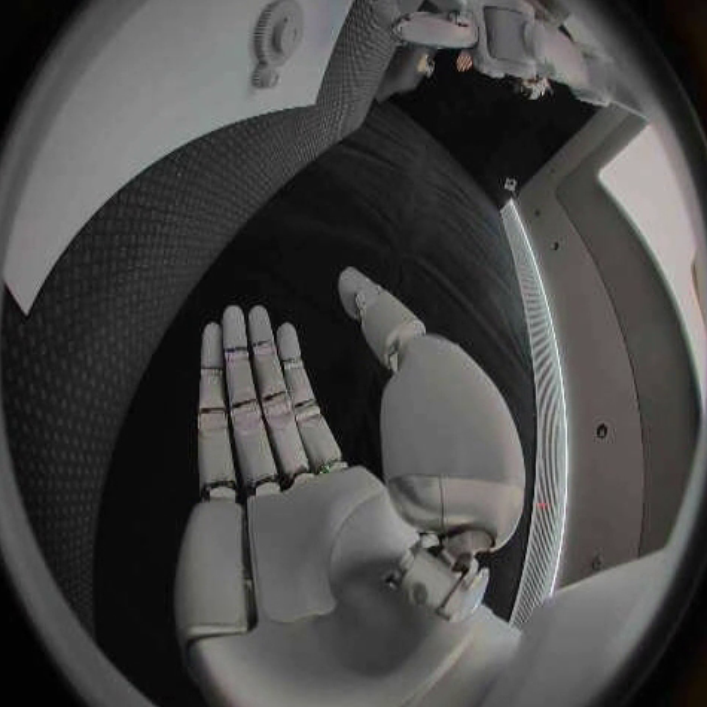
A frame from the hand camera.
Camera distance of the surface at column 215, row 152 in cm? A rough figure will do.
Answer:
13 cm
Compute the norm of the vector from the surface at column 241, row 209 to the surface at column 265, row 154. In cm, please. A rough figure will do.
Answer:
7 cm
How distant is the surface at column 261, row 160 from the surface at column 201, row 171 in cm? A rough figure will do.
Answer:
11 cm
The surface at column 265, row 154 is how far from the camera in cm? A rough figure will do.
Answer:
21 cm
